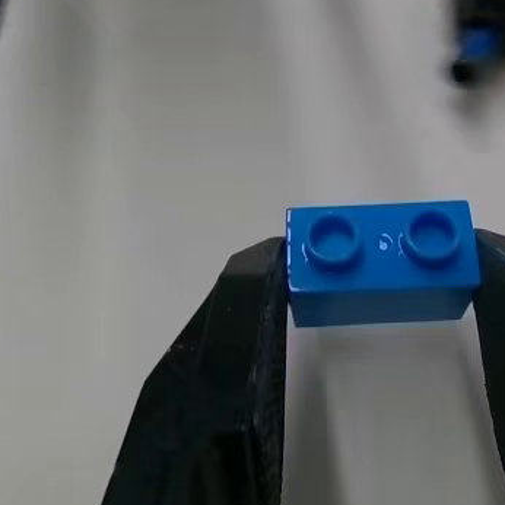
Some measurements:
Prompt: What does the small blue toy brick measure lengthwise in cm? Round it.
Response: 3 cm

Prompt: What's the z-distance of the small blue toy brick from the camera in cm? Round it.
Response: 9 cm

